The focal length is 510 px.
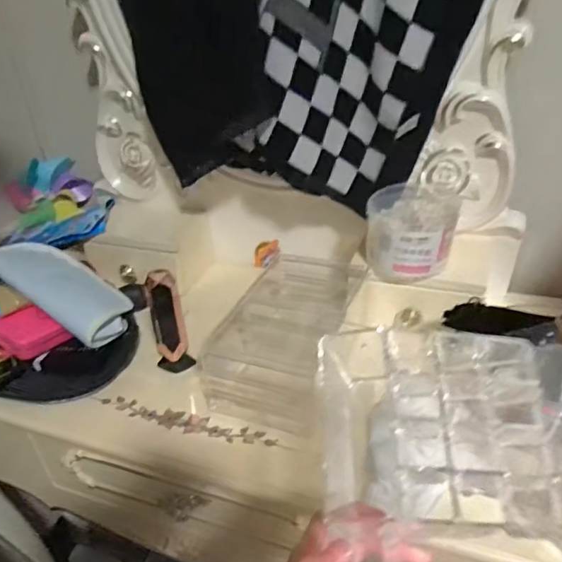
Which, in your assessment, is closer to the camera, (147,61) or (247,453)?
(247,453)

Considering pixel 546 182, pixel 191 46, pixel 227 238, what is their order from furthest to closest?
pixel 227 238 > pixel 546 182 > pixel 191 46

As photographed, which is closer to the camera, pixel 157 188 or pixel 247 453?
pixel 247 453

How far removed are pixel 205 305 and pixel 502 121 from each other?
18.94 inches

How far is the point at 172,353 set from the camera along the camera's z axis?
2.156 feet

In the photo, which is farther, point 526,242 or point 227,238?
point 227,238

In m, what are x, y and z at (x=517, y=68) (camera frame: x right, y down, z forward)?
(0.297, -0.259, 0.712)

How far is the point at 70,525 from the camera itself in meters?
1.026

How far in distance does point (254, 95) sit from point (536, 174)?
1.344 ft

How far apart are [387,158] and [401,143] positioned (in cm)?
2.4

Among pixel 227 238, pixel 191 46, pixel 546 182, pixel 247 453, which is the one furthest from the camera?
pixel 227 238

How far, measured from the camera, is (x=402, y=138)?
0.685 meters

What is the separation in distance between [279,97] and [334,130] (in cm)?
8.7

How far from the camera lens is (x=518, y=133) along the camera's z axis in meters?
0.741

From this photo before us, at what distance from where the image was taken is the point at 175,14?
0.665m

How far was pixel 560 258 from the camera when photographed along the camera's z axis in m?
0.785

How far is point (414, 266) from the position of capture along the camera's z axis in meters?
0.669

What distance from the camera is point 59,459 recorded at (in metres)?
0.655

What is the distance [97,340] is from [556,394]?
542mm

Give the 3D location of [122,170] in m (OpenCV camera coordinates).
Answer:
(-0.276, -0.179, 0.895)

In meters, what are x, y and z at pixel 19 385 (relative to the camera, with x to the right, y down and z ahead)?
(-0.349, 0.142, 0.640)

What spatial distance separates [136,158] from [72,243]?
176 mm

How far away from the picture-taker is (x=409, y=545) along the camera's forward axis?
298 mm
